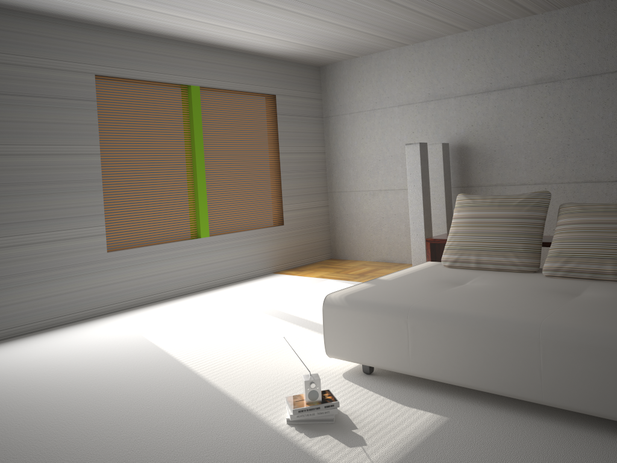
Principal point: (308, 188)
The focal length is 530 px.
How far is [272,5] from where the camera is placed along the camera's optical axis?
18.1ft

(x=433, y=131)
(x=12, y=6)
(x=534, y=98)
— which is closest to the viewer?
(x=12, y=6)

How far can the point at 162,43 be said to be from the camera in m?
6.41

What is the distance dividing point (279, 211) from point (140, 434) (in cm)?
516

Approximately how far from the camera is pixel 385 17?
6.17 m

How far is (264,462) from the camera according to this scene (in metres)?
2.53

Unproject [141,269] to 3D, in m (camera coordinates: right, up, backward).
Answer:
(-1.91, -0.92, -6.09)

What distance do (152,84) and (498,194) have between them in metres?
4.59

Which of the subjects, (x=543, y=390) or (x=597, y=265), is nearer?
(x=543, y=390)

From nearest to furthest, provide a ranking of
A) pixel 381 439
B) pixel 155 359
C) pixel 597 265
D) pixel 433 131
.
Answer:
pixel 381 439
pixel 597 265
pixel 155 359
pixel 433 131

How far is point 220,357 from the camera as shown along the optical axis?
13.4ft

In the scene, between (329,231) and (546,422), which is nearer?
(546,422)

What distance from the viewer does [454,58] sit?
7160 mm

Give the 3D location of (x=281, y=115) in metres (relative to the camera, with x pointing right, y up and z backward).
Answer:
(-0.40, 1.09, -7.95)

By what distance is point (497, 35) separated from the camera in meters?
6.77

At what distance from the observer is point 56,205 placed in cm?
540

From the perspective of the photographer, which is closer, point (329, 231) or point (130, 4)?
point (130, 4)

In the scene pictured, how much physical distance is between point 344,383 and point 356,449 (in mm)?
834

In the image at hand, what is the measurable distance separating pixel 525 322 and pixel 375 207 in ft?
17.5

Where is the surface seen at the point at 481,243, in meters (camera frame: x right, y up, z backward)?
(1.38, -0.43, -4.26)

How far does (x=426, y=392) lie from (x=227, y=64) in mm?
5232

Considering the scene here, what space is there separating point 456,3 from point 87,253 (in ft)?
15.7

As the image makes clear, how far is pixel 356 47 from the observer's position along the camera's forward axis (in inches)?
298
